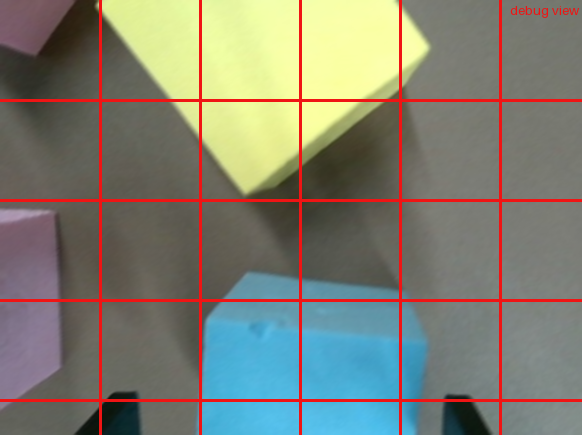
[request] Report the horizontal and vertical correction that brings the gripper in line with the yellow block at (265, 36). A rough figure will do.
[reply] Adjust 0.00 meters to the left and 0.11 meters up.
